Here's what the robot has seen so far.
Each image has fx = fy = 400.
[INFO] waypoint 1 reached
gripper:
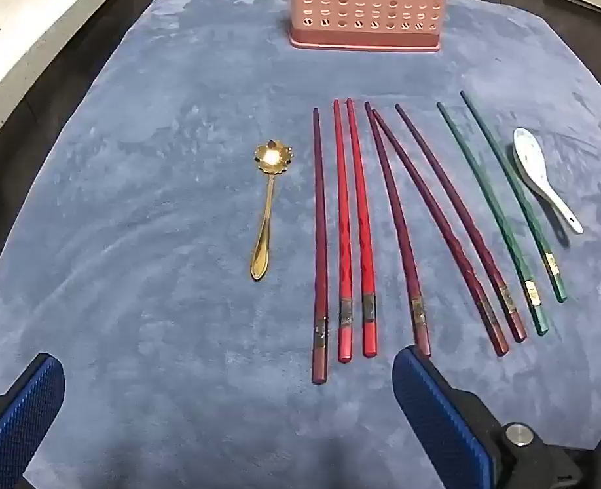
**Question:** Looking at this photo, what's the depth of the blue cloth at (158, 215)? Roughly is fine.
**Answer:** 29 cm

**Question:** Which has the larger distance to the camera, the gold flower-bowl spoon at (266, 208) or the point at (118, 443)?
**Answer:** The gold flower-bowl spoon at (266, 208)

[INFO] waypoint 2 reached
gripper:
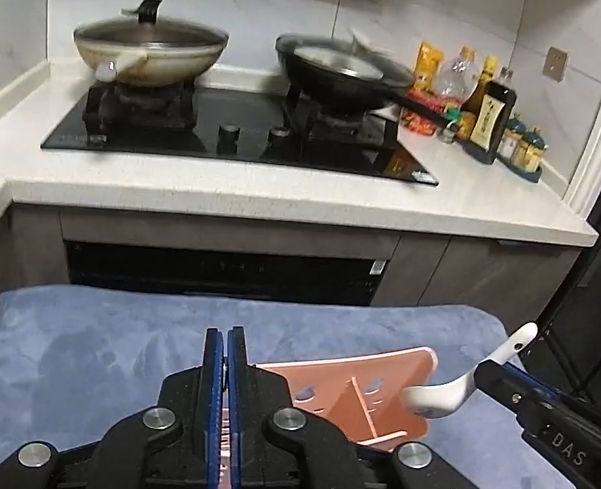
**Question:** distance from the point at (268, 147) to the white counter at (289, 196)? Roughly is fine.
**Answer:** 16 cm

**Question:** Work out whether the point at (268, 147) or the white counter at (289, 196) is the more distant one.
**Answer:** The point at (268, 147)

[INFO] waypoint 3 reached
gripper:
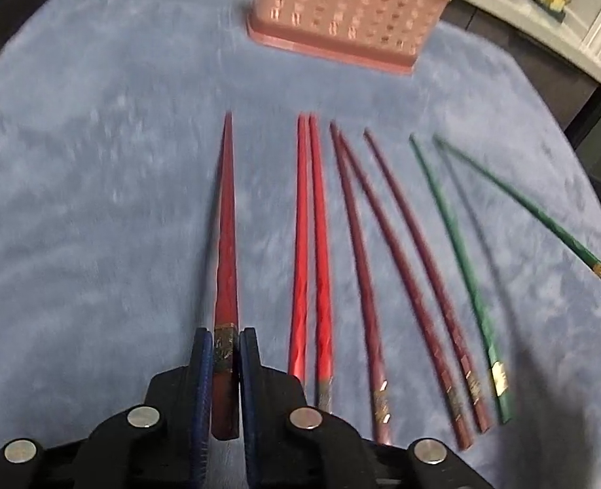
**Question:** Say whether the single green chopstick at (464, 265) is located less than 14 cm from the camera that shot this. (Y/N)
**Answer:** N

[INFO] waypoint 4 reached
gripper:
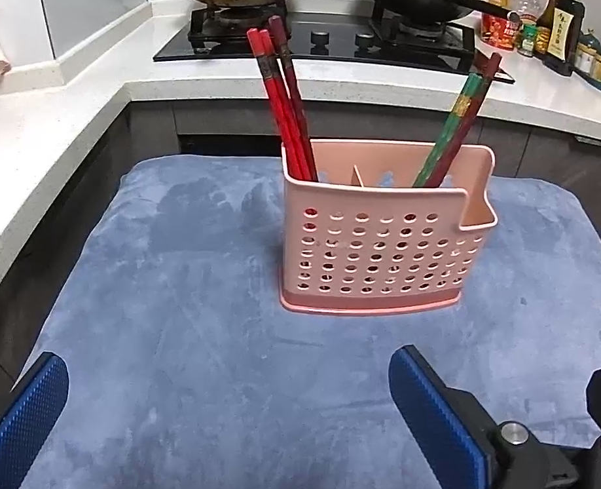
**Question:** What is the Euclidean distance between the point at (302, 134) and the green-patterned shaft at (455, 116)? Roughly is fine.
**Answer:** 13 cm

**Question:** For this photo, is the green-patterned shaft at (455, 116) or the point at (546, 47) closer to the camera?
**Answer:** The green-patterned shaft at (455, 116)

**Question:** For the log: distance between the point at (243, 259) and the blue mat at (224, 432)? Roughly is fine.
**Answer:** 18 cm

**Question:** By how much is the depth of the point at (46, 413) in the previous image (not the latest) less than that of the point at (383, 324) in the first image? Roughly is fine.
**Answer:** 10 cm

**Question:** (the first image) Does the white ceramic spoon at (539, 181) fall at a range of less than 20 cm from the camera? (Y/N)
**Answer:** N

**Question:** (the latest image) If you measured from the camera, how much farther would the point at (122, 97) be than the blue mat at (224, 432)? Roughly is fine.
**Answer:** 33 cm

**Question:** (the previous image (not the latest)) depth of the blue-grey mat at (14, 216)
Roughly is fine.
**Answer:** 19 cm

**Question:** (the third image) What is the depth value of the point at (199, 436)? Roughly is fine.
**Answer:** 7 cm

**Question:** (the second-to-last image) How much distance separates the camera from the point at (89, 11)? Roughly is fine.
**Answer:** 31 cm

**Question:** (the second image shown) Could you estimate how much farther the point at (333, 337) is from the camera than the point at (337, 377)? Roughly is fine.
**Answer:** 20 cm

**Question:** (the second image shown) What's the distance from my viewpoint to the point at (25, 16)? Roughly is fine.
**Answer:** 66 cm

